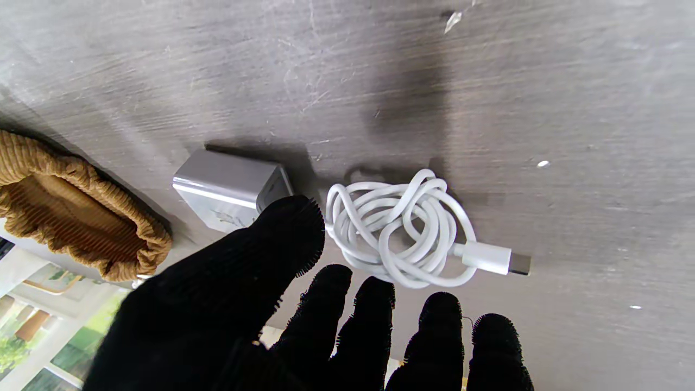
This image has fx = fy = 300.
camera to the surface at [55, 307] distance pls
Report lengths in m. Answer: 0.733 m
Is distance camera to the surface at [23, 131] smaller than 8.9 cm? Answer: no
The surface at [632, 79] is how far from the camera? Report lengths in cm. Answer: 7.7 cm
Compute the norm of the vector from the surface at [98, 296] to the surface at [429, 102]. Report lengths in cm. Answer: 91.7 cm
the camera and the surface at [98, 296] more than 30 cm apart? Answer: yes
